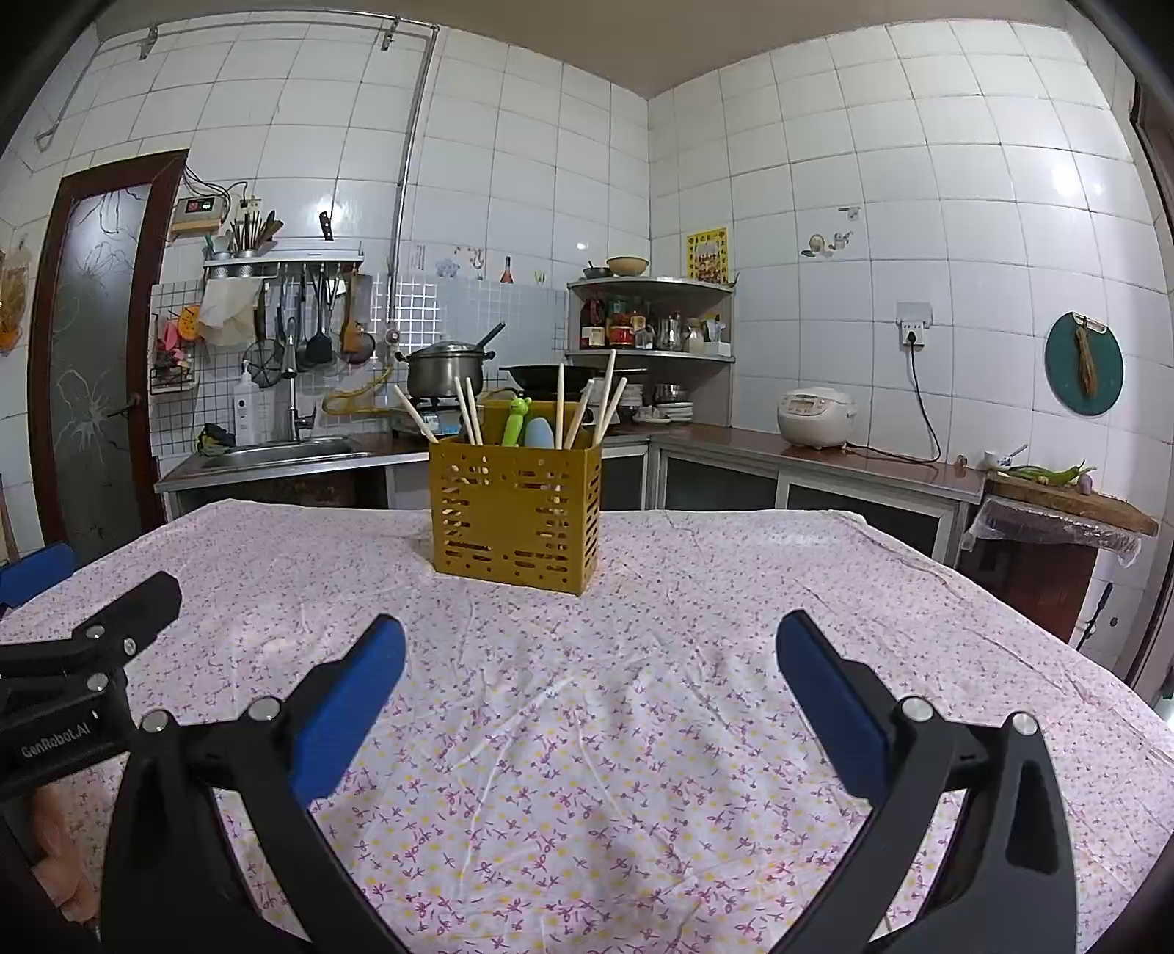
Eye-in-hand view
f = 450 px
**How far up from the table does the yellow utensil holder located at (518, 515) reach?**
4.5 inches

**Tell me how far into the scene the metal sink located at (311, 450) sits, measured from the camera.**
43.2 inches

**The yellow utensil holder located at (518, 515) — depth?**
15.6 inches

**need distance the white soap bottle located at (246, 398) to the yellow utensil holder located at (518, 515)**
52.3 inches

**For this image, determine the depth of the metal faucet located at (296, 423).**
48.1 inches

